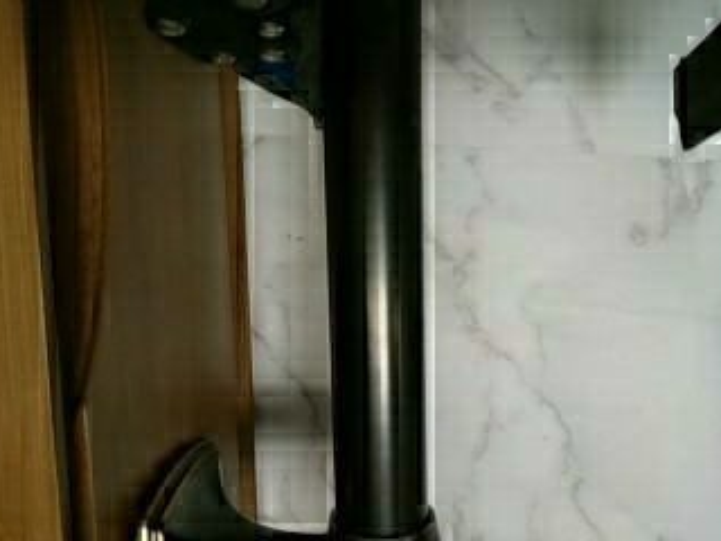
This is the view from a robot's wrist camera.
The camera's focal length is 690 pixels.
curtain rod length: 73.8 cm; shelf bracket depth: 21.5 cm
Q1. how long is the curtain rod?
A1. 73.8 cm

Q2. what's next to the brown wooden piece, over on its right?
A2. a strip of the white, grey-veined surface is right next to the wood, with the dark tube just past it.

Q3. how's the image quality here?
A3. it's a bit soft and blocky, with dim, shadowy areas on the left and a bright streak of reflection down the middle.

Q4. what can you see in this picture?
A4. a shiny black tube with dark parts at its top and bottom, some brown wood, a white marbled surface and a bit of something black at the right edge.

Q5. how far is point (242, 167) from point (528, 80) in real life
A5. 96mm.

